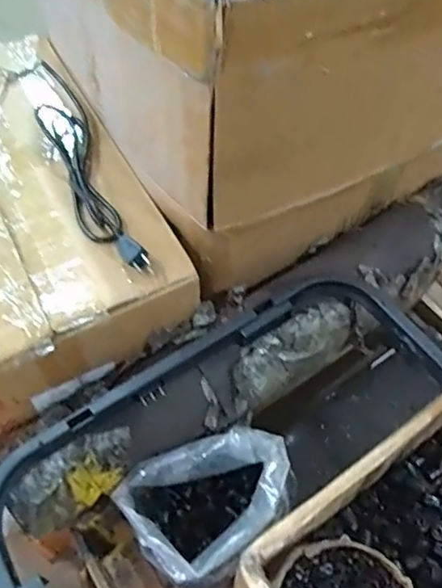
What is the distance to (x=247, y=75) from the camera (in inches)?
19.22

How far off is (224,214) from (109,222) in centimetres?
13.5

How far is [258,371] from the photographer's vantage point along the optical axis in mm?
665

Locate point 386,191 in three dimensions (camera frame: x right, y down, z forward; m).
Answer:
(0.225, -0.139, 0.764)

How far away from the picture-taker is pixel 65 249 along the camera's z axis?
651mm

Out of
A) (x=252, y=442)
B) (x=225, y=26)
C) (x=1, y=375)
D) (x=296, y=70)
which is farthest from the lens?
(x=252, y=442)

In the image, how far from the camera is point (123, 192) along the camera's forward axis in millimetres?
709

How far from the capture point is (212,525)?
2.246 ft

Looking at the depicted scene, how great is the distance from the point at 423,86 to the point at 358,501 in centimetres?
50.2

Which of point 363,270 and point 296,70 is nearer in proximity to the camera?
point 296,70

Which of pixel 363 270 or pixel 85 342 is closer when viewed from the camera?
pixel 85 342

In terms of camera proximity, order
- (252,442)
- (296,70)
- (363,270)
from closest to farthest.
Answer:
(296,70)
(252,442)
(363,270)

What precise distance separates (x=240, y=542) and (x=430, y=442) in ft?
0.989

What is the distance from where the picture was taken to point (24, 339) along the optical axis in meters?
0.572

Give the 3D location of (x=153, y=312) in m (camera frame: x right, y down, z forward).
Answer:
(-0.075, 0.021, 0.633)

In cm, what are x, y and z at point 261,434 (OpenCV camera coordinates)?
(4.6, 15.8, 64.1)

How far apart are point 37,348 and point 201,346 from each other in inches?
6.84

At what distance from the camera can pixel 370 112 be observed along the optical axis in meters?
0.618

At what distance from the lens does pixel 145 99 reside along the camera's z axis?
60.2 cm

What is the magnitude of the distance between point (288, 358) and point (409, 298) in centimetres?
18.5

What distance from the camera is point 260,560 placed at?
546 millimetres

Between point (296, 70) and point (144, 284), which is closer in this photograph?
point (296, 70)

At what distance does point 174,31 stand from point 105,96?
0.234 m
